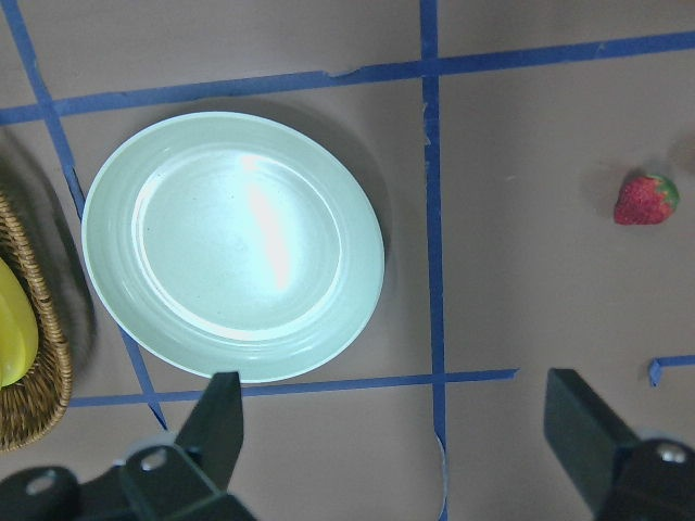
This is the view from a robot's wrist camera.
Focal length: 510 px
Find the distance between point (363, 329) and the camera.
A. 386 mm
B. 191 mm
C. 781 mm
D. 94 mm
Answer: A
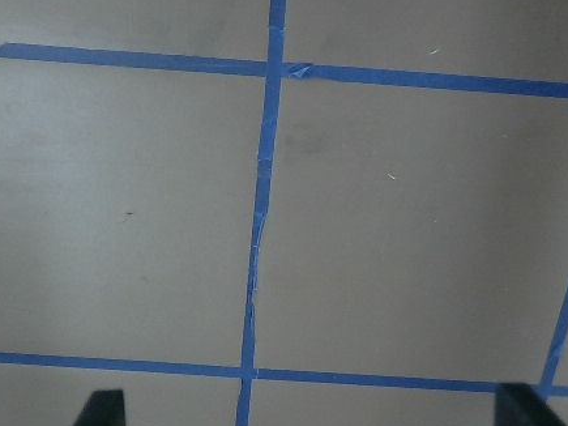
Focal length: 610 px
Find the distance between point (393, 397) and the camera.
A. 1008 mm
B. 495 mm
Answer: B
